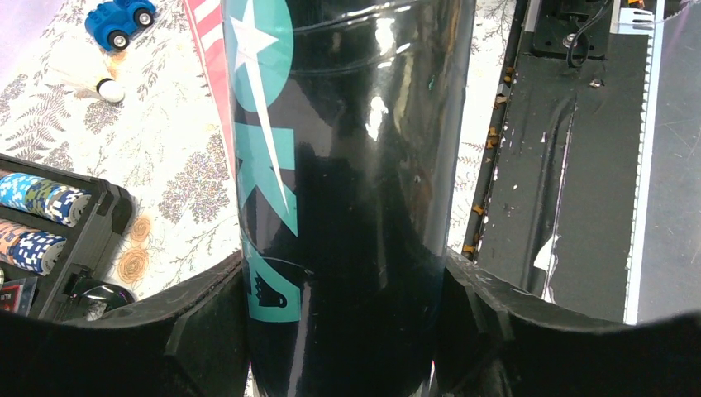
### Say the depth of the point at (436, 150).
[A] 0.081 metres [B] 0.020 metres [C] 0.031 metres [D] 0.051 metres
[A] 0.081 metres

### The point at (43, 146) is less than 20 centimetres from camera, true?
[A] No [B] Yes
[A] No

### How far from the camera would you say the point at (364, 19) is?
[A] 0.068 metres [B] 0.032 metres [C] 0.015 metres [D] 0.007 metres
[A] 0.068 metres

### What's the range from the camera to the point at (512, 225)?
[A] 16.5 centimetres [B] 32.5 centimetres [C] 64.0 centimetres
[B] 32.5 centimetres

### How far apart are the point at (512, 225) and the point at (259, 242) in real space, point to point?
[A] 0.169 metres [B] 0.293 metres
[B] 0.293 metres

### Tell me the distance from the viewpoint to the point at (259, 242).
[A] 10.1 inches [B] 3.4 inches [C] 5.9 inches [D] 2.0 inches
[B] 3.4 inches

